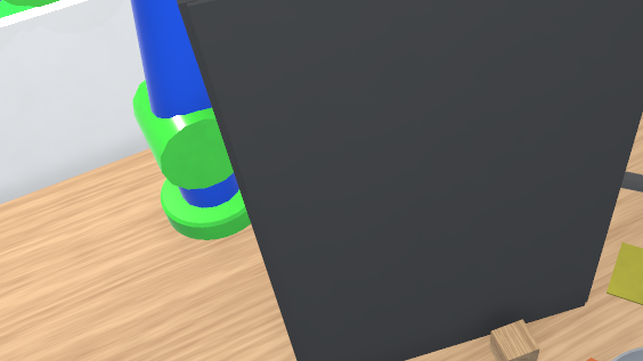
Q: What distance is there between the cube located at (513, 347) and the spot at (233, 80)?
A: 452 millimeters
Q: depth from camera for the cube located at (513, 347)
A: 726 millimeters
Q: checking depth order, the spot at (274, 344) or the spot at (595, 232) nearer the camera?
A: The spot at (595, 232)
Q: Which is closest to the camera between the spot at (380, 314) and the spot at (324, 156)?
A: The spot at (324, 156)
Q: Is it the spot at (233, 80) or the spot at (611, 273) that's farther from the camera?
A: The spot at (611, 273)
